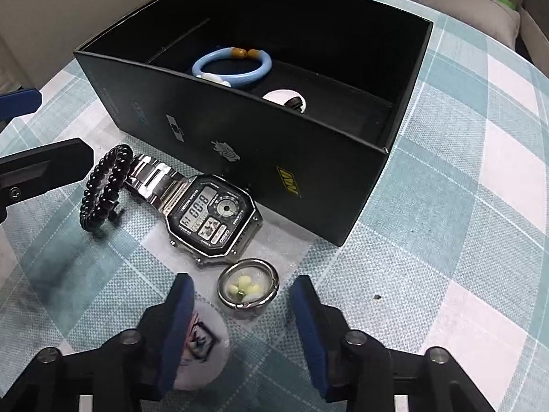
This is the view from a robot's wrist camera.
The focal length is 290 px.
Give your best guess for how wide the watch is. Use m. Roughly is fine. 0.04 m
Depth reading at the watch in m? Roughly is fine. 0.13 m
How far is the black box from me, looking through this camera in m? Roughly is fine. 0.16 m
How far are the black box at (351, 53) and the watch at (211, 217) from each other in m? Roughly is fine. 0.14 m
